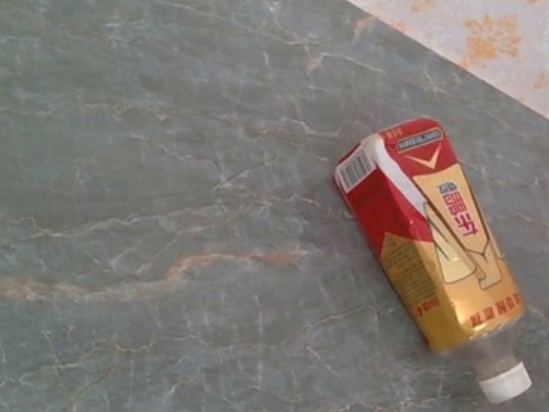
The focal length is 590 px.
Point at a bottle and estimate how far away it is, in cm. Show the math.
Position in the image: (401, 179)
Opposite edges: (378, 133), (511, 398)
Size in pixels = sqrt((511 - 378)^2 + (398 - 133)^2) = 297 px
Actual size ≈ 17.9 cm
Depth = focal length * actual size / size in pixels = 590 * 17.9 / 297 = 35.6 cm
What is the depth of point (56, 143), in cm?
30.3
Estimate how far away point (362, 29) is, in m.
0.476
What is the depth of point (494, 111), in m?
0.535
